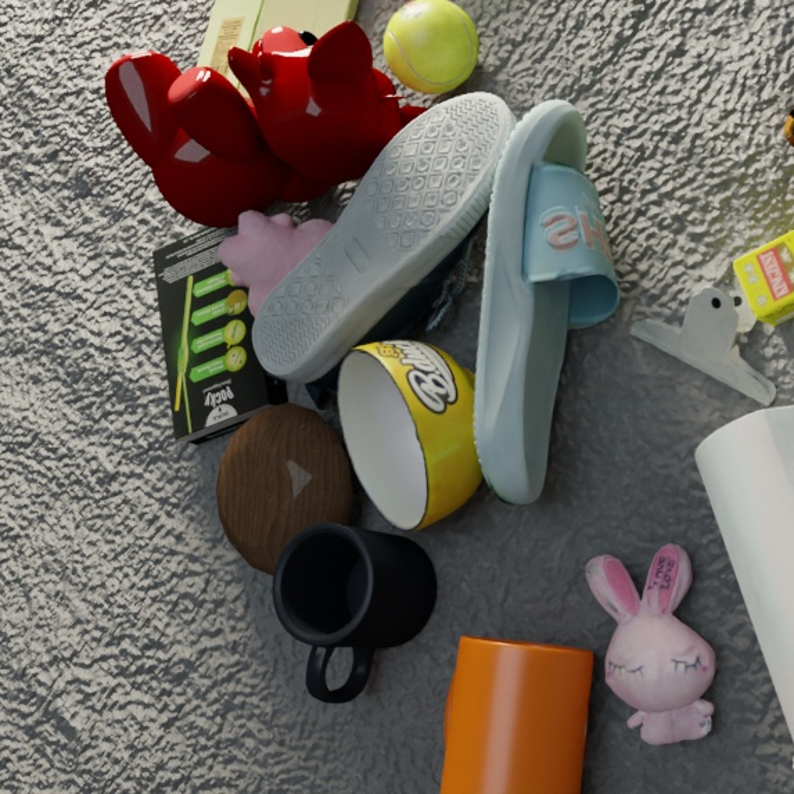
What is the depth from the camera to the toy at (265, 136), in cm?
85.2
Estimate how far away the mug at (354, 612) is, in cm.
77.9
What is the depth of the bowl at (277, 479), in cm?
83.7
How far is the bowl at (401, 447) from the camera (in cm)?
78.7
